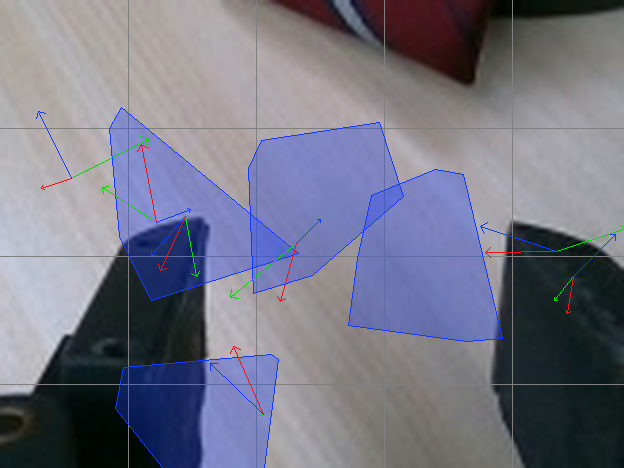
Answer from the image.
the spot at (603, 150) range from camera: 16 centimetres
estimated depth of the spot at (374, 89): 17 centimetres
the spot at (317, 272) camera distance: 16 centimetres
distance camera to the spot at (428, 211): 16 centimetres
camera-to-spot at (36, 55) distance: 18 centimetres
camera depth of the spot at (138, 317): 8 centimetres
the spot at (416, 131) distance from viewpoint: 17 centimetres
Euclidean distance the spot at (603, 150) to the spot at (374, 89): 5 centimetres
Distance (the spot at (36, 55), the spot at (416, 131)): 9 centimetres
